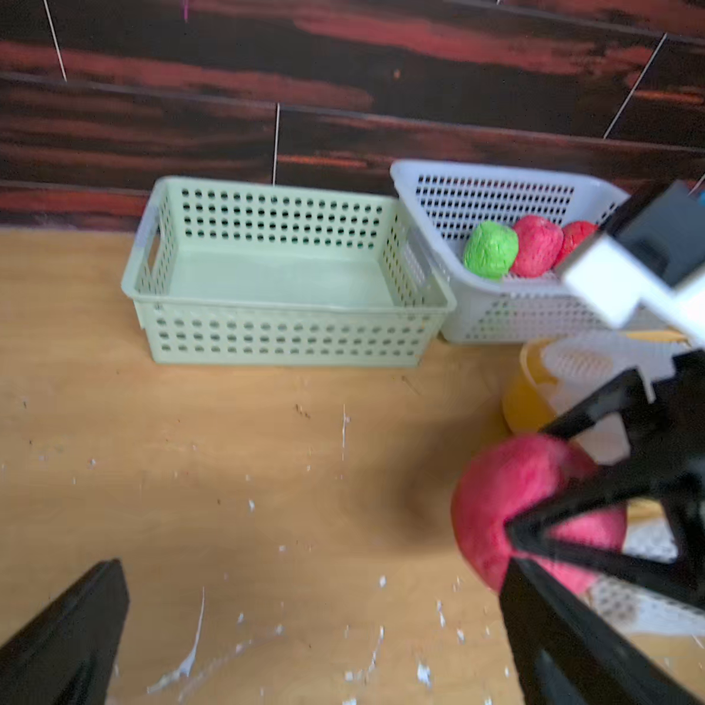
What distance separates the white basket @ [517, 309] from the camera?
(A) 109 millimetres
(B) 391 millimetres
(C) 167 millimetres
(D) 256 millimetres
(B) 391 millimetres
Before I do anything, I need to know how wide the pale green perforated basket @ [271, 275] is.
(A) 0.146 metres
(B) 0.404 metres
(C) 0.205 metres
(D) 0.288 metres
(D) 0.288 metres
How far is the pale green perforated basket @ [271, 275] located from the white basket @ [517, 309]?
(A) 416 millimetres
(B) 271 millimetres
(B) 271 millimetres
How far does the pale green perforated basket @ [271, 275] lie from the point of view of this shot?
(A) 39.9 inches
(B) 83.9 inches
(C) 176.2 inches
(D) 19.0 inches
(D) 19.0 inches
